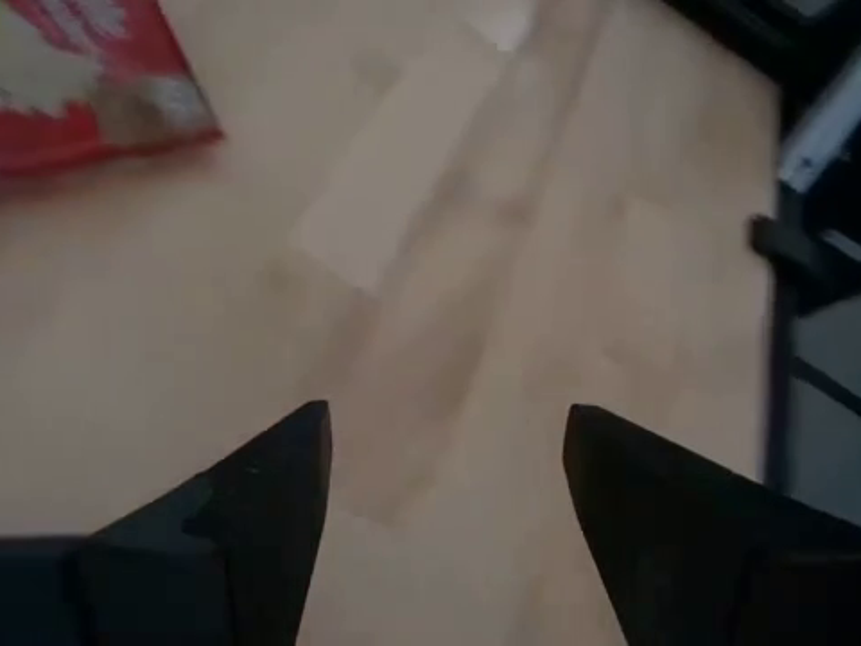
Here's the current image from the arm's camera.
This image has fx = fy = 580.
From the hand camera's perspective, the bag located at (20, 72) is offset from the gripper centerline by 7.1 cm up.
Lining my fingers up with the bag takes a sideways move of 14.5 cm to the left.
The camera depth at the bag is 20.3 cm.
